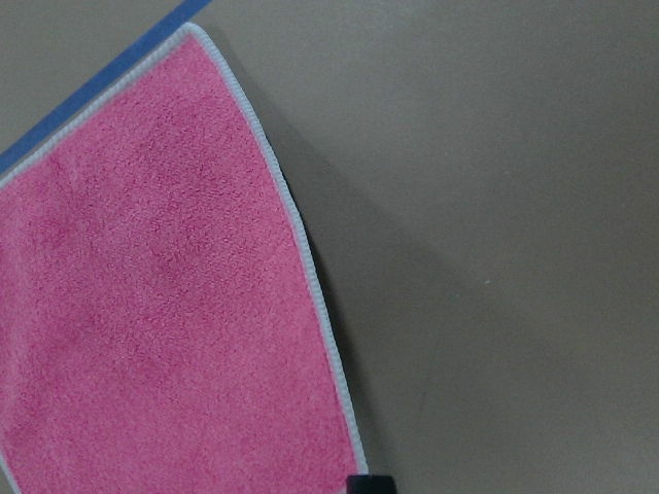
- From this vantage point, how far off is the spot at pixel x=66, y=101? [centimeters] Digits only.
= 27.3
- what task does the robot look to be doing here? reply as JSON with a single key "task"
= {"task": "handling or folding a cloth on a flat surface"}
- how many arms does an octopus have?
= An octopus has eight arms.
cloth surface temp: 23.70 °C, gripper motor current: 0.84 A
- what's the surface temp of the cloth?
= The cloth's surface temperature is 23.70 °C.
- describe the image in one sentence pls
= A pink cloth with a pale edge lies on a plain grey surface, with a blue strip at the upper left and a small dark object at the bottom edge.
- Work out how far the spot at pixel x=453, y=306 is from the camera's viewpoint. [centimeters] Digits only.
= 22.7
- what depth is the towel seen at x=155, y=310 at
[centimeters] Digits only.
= 25.7
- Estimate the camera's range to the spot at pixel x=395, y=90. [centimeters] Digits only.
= 23.2
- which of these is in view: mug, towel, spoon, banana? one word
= Towel
